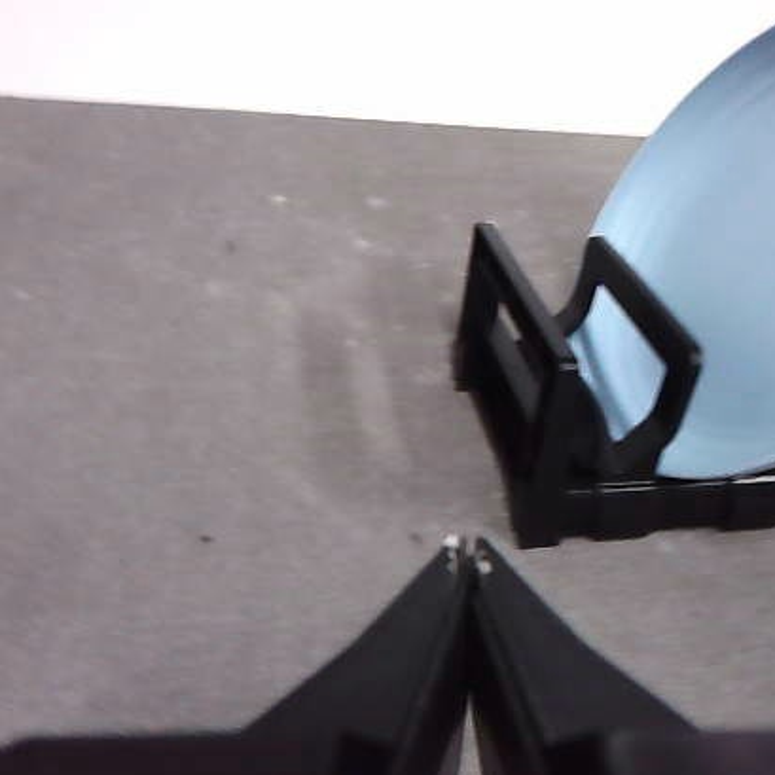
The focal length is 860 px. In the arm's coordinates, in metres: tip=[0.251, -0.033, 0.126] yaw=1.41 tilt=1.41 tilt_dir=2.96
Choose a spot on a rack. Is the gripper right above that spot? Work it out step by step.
Rack: pixel (580, 482)
Where the gripper would land: below the image
Error right in the image: about 0.055 m
Error up in the image: about 0.159 m
Image right, in the arm's axes = (cos(yaw), sin(yaw)) = (cos(1.41), sin(1.41)) = (0.160, 0.987)
Image up, in the arm's axes = (-sin(yaw), cos(yaw)) = (-0.987, 0.160)
Move = error right * image right + error up * image up = 0.055 * (0.160, 0.987) + 0.159 * (-0.987, 0.160) = (-0.148, 0.080) m
Goal = tip + move = (0.251, -0.033) + (-0.148, 0.080) = (0.103, 0.047) m
Length of the move = sqrt((-0.148)^2 + 0.080^2) = 0.168 m
Lined up (within 0.02 m)? 0.168 >= 0.02, so no
